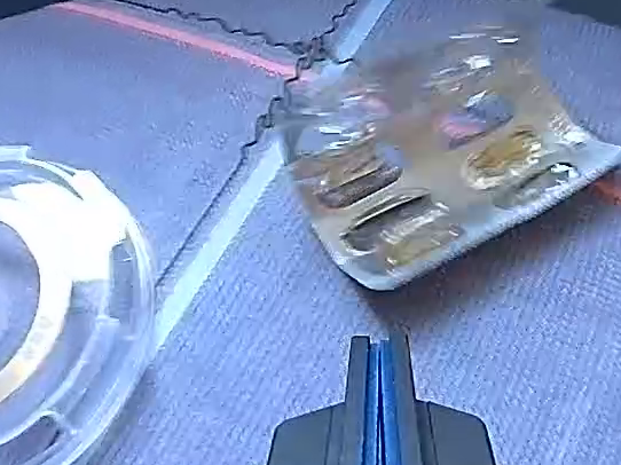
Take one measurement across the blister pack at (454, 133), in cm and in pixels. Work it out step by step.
Actual size ≈ 6.7 cm
Edge pixels: (302, 207), (552, 87)
Size in pixels = sqrt((552 - 302)^2 + (207 - 87)^2) = 277 px
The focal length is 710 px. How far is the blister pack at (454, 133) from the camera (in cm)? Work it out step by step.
Depth = focal length * actual size / size in pixels = 710 * 6.7 / 277 = 17.2 cm
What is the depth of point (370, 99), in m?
0.168
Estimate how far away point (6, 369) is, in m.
0.128
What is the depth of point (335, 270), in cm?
15.4
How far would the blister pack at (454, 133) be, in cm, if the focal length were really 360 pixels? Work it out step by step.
Depth = focal length * actual size / size in pixels = 360 * 6.7 / 277 = 8.7 cm
